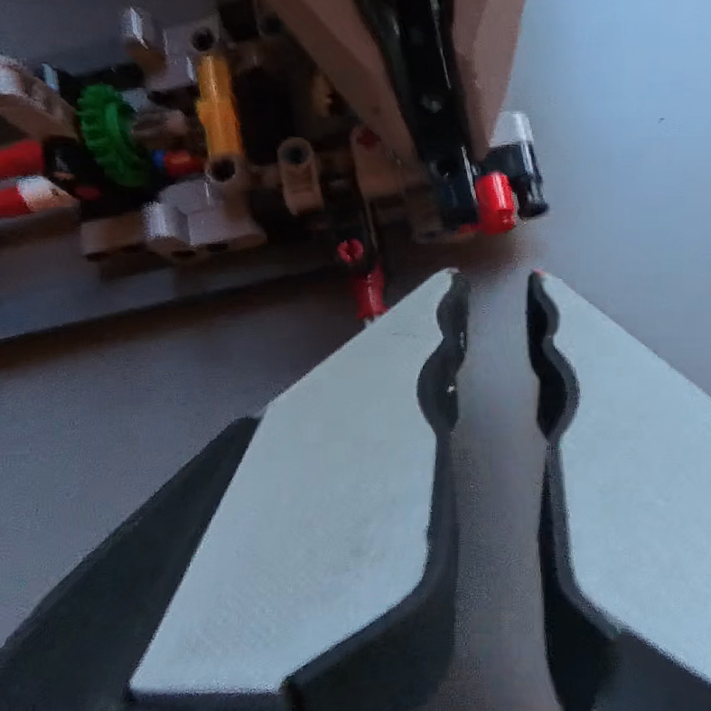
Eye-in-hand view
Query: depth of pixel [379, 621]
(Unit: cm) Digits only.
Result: 7.0
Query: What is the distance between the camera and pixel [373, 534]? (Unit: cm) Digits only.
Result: 8.0
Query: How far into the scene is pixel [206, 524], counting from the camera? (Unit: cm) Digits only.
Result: 8.5
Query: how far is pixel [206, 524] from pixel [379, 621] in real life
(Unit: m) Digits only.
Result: 0.024
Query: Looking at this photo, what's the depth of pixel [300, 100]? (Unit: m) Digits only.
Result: 0.171
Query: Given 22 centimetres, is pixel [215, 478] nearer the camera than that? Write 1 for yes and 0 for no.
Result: 1
